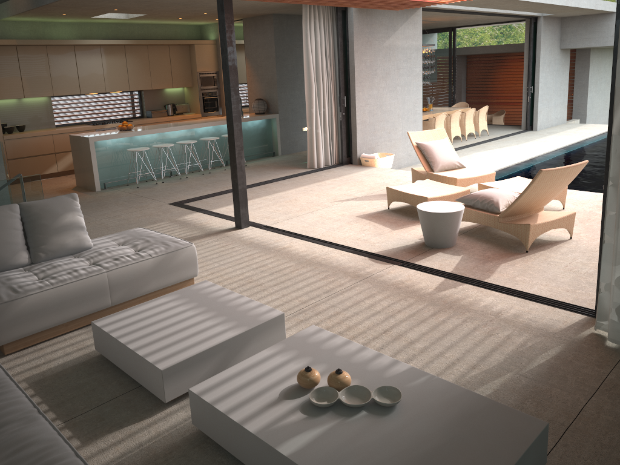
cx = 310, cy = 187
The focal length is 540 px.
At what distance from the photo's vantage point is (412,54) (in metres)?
11.0

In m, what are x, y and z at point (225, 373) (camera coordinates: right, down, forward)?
(-0.45, 0.98, 2.83)

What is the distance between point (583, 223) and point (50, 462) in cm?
566

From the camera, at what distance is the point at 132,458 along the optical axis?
2.59 m

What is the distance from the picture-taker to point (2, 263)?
13.3 feet

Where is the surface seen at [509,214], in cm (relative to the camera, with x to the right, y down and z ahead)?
(199, 27, 535)

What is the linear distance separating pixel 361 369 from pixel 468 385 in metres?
0.70

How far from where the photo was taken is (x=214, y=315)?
3517mm

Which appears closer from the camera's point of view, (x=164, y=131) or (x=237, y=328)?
(x=237, y=328)

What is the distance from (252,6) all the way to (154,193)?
3.83 m

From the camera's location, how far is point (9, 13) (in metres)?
9.27

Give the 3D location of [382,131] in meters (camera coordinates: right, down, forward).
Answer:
(1.44, -1.10, 10.57)

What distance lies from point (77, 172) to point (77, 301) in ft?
19.5

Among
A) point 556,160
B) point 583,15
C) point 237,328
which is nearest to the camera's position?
point 237,328

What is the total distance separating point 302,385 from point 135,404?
106 centimetres

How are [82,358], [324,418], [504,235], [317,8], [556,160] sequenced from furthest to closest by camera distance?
[556,160], [317,8], [504,235], [82,358], [324,418]

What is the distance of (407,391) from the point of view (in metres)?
2.59

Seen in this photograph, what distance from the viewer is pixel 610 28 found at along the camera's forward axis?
15.3m

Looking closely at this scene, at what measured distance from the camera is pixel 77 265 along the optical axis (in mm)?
4163

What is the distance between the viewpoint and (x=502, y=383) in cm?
304

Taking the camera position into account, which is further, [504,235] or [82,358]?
[504,235]

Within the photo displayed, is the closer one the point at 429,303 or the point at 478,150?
the point at 429,303

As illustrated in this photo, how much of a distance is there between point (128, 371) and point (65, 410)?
38cm
